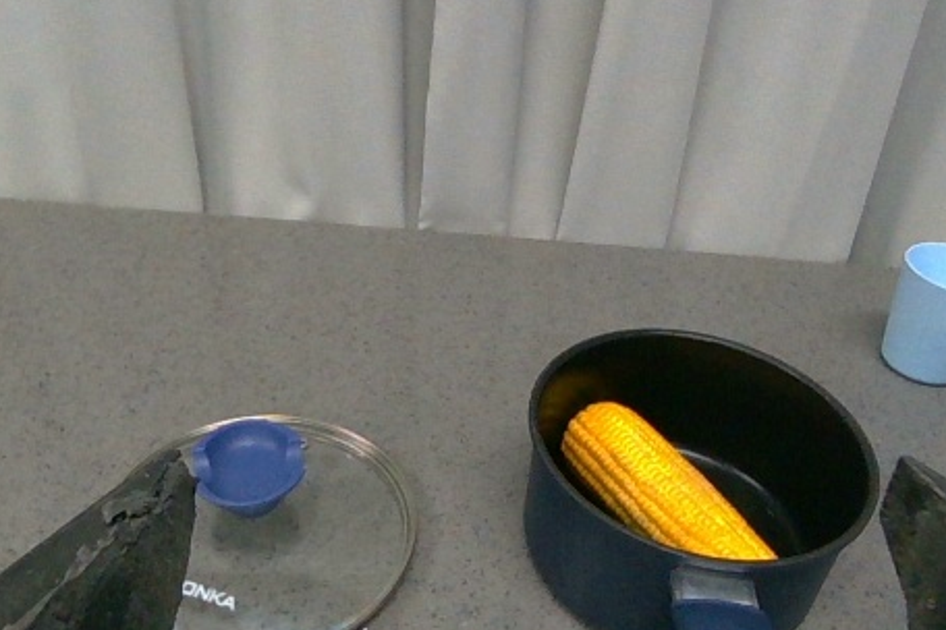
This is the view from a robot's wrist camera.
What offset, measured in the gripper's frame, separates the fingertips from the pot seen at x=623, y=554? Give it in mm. right 60 mm, down 185 mm and forward 172 mm
